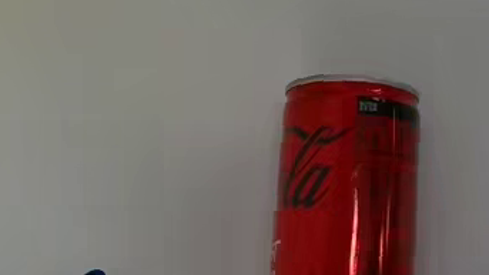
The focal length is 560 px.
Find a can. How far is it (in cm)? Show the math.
Pixel: (344, 227)
Opposite edges: (273, 231), (416, 238)
Size in pixels = √((416 - 273)² + (238 - 231)²) = 143 px
Physical size ≈ 5.1 cm
Depth = focal length × physical size / size in pixels = 560 × 5.1 / 143 = 20.0 cm
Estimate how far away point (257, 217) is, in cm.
24.0
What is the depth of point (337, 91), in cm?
19.6
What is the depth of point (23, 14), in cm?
28.0
